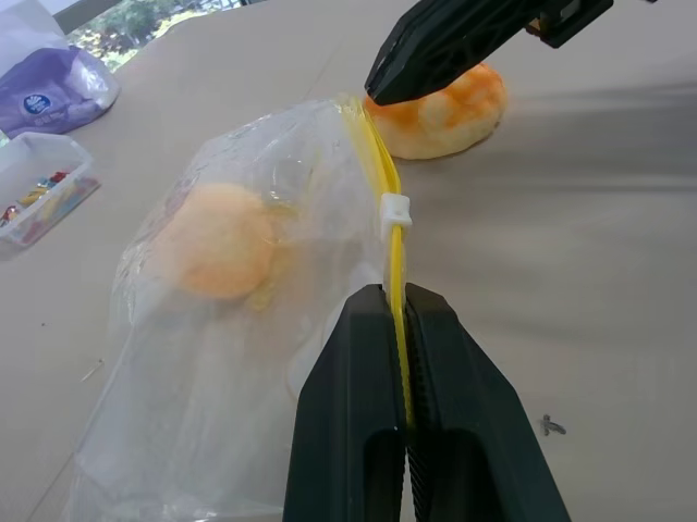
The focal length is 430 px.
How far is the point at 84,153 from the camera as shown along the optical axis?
377 mm

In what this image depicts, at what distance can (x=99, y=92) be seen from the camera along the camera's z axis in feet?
1.695

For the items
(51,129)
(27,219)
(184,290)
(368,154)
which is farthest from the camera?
(51,129)

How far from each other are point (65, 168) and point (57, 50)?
168 mm

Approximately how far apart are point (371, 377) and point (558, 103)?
0.243 metres

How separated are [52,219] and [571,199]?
0.387 metres

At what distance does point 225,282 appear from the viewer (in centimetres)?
20.0

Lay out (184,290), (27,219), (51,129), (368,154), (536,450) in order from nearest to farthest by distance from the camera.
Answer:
1. (536,450)
2. (368,154)
3. (184,290)
4. (27,219)
5. (51,129)

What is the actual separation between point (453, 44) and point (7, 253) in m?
0.388

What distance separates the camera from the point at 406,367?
0.240ft

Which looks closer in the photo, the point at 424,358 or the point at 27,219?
the point at 424,358

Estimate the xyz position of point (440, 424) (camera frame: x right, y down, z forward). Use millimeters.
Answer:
(13, 23, 59)

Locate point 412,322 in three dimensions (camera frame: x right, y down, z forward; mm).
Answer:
(11, 11, 76)

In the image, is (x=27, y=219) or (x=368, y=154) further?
(x=27, y=219)

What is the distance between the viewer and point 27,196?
0.390 m

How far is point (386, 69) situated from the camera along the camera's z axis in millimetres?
156

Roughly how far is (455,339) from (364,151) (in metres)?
0.070

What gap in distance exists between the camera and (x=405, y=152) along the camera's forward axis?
254 millimetres

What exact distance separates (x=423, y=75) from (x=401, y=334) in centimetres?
11.4

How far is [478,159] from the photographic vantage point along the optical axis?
0.237 meters

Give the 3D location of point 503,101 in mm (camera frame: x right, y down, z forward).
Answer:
(92, -95, 252)

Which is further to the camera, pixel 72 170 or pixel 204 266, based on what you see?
pixel 72 170

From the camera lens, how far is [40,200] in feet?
1.142
